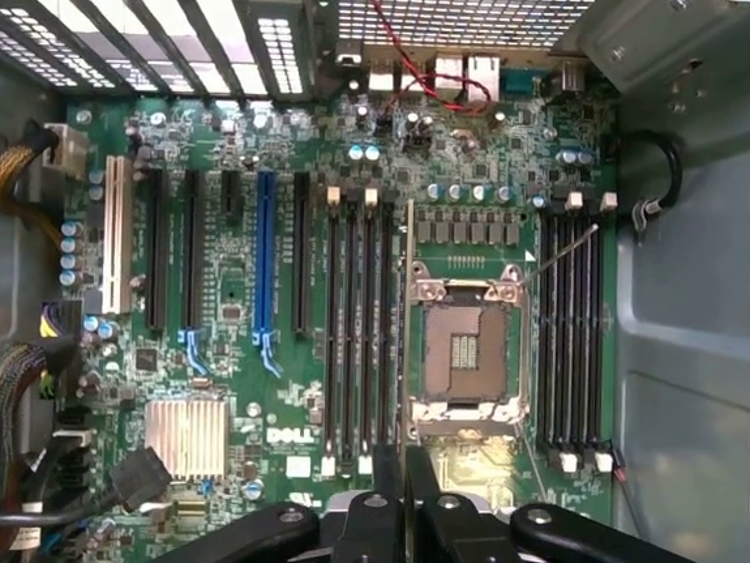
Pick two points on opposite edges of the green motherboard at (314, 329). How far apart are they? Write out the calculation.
Real span ≈ 30.3 cm
Edge pixels: (83, 340), (611, 317)
Apparent span = √((611 − 83)² + (340 − 317)²) = 529 px
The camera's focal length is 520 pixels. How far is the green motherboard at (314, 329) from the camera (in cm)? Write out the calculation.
Depth = focal length × real span ÷ apparent span = 520 × 30.3 ÷ 529 = 29.8 cm
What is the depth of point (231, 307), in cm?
29.6
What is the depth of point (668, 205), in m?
0.264
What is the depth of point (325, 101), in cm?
30.1
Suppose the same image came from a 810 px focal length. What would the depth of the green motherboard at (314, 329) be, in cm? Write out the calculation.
Depth = focal length × real span ÷ apparent span = 810 × 30.3 ÷ 529 = 46.4 cm
